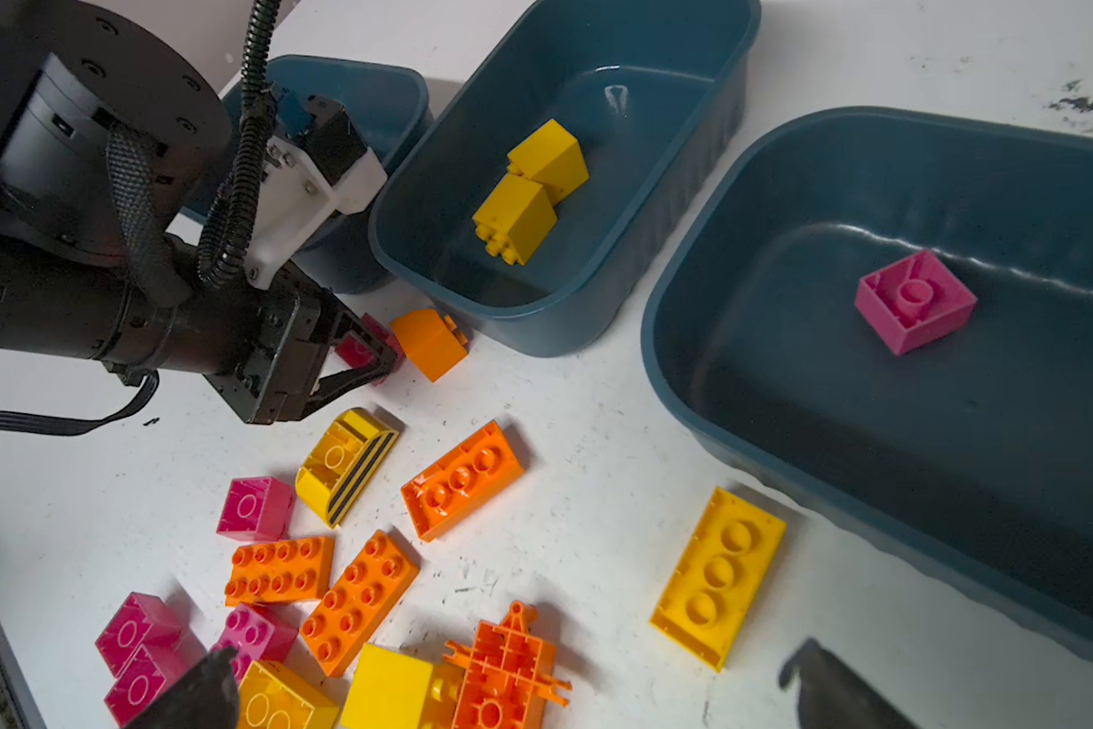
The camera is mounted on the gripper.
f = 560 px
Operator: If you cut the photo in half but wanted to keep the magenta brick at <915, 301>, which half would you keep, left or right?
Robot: Right
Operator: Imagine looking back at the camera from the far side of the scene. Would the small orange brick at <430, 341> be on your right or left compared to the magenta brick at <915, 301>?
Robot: Right
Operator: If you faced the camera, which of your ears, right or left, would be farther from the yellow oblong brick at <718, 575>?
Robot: Right
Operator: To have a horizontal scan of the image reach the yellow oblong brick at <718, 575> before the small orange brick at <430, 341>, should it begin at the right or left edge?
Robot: Right
